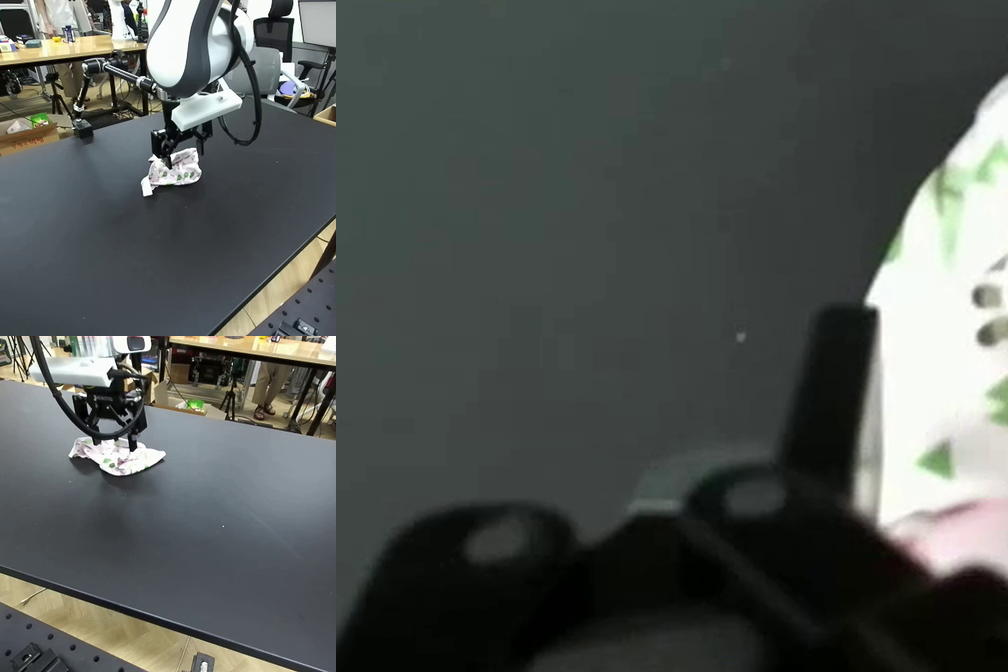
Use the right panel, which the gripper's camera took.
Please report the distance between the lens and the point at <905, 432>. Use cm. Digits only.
18.2

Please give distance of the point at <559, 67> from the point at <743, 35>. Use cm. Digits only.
2.9

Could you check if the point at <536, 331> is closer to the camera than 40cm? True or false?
True

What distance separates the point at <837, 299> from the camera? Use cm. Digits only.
22.3

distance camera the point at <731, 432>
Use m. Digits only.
0.239

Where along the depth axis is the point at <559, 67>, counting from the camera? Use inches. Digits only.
8.7

